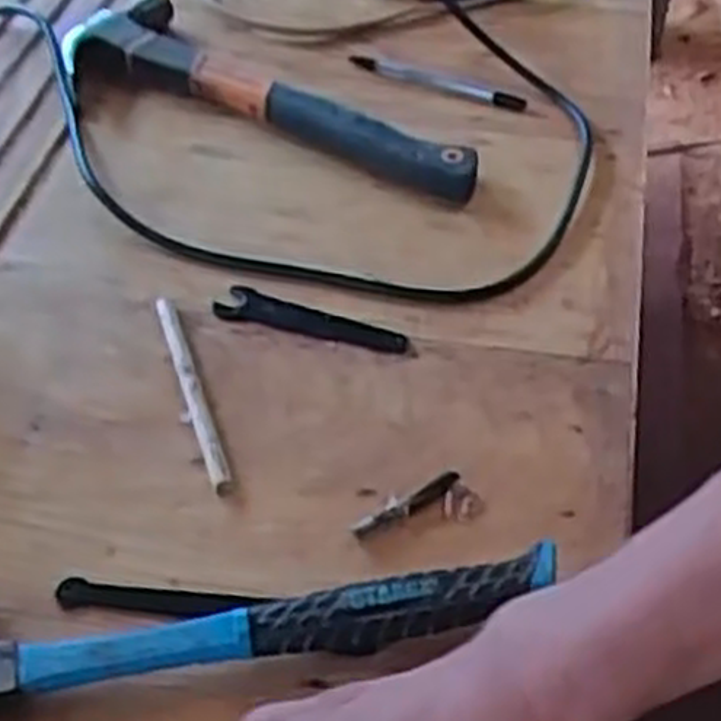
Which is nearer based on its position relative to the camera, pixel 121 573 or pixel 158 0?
pixel 121 573

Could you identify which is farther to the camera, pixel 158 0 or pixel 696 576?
pixel 158 0

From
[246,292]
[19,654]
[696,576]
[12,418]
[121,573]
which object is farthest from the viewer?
[246,292]

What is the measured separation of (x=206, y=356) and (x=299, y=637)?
0.654 feet

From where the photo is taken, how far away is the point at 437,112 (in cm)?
82.0

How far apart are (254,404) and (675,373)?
1323 millimetres

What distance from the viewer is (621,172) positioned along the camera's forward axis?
2.552 feet

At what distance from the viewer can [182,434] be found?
23.97 inches

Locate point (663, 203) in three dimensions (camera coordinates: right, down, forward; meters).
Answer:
(0.561, -0.292, 2.147)

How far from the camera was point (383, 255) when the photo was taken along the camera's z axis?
2.316 ft

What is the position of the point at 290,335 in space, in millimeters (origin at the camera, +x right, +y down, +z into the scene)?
(-39, -14, 659)

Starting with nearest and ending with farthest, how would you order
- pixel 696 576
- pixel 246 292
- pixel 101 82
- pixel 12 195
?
1. pixel 696 576
2. pixel 246 292
3. pixel 12 195
4. pixel 101 82

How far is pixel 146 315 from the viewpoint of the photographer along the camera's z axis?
676 mm

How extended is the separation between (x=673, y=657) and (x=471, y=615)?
0.138 m

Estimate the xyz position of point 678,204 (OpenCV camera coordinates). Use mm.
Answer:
(589, -290, 2150)

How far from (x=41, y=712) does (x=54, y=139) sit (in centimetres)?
42.7

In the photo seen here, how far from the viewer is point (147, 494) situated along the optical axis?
58.2 centimetres

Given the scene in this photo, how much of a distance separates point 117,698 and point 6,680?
45 millimetres

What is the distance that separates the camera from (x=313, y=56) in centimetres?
87.9

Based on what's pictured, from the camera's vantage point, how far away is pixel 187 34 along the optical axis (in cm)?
90.1

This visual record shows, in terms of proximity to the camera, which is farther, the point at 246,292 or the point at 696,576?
the point at 246,292

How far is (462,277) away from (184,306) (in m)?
0.162

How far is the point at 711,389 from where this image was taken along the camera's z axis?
179.5 cm
